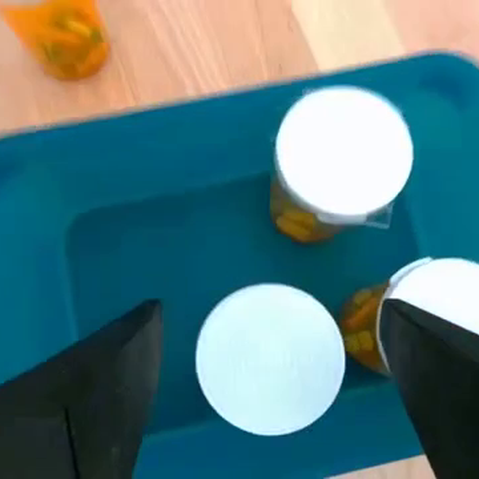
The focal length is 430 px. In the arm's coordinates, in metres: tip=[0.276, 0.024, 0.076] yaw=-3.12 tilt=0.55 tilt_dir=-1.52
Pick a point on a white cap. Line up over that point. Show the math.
White cap: at (270, 354)
Spot straight below the gripper: (265, 316)
Error right in the picture ≈ 0.001 m
Error up in the picture ≈ -0.011 m
Picture right, in the arm's axes = (cos(yaw), sin(yaw)) = (cos(-3.12), sin(-3.12)) = (-1.000, -0.022)
Picture up, in the arm's axes = (-sin(yaw), cos(yaw)) = (0.022, -1.000)
Move = error right * picture right + error up * picture up = 0.001 * (-1.000, -0.022) + (-0.011) * (0.022, -1.000) = (-0.001, 0.011) m
New position = tip + move = (0.276, 0.024) + (-0.001, 0.011) = (0.275, 0.035) m
Distance to move = sqrt((-0.001)^2 + 0.011^2) = 0.011 m
Lined up already (within 0.02 m)? 0.011 < 0.02, so yes
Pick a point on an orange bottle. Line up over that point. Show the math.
Orange bottle: at (57, 25)
Spot straight below the gripper: (265, 316)
Error right in the picture ≈ -0.083 m
Error up in the picture ≈ 0.120 m
Picture right, in the arm's axes = (cos(yaw), sin(yaw)) = (cos(-3.12), sin(-3.12)) = (-1.000, -0.022)
Picture up, in the arm's axes = (-sin(yaw), cos(yaw)) = (0.022, -1.000)
Move = error right * picture right + error up * picture up = -0.083 * (-1.000, -0.022) + 0.120 * (0.022, -1.000) = (0.086, -0.118) m
New position = tip + move = (0.276, 0.024) + (0.086, -0.118) = (0.362, -0.094) m
Distance to move = sqrt(0.086^2 + (-0.118)^2) = 0.146 m
Lined up already (within 0.02 m)? 0.146 >= 0.02, so no
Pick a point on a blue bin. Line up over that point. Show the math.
Blue bin: at (113, 205)
Spot straight below the gripper: (265, 316)
Error right in the picture ≈ -0.068 m
Error up in the picture ≈ 0.052 m
Picture right, in the arm's axes = (cos(yaw), sin(yaw)) = (cos(-3.12), sin(-3.12)) = (-1.000, -0.022)
Picture up, in the arm's axes = (-sin(yaw), cos(yaw)) = (0.022, -1.000)
Move = error right * picture right + error up * picture up = -0.068 * (-1.000, -0.022) + 0.052 * (0.022, -1.000) = (0.069, -0.051) m
New position = tip + move = (0.276, 0.024) + (0.069, -0.051) = (0.345, -0.027) m
Distance to move = sqrt(0.069^2 + (-0.051)^2) = 0.086 m
Lined up already (within 0.02 m)? 0.086 >= 0.02, so no
